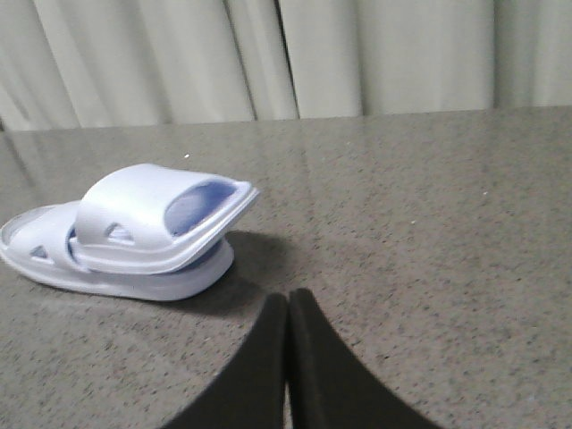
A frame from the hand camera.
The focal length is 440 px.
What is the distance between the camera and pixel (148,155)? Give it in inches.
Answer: around 25.5 inches
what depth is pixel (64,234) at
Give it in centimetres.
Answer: around 35.9 centimetres
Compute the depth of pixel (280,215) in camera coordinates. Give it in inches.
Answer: around 17.1 inches
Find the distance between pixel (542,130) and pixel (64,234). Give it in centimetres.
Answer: around 48.6 centimetres
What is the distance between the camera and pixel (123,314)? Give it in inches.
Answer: around 13.9 inches
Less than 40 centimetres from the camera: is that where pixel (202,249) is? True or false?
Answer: true
